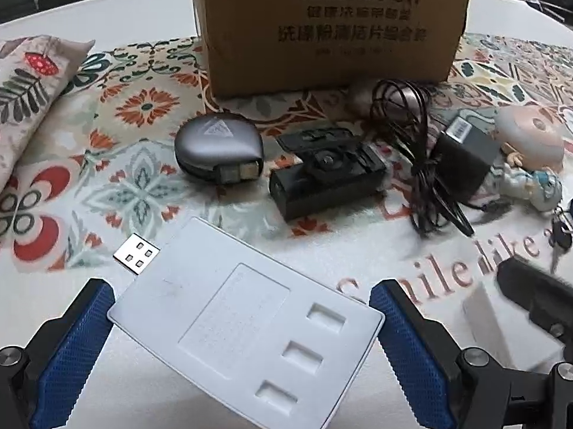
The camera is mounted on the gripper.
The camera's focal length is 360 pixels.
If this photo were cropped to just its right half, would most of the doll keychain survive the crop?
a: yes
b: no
a
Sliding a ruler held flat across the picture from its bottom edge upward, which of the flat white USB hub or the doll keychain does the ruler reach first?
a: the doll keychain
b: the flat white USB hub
b
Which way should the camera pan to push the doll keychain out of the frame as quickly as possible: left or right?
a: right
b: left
b
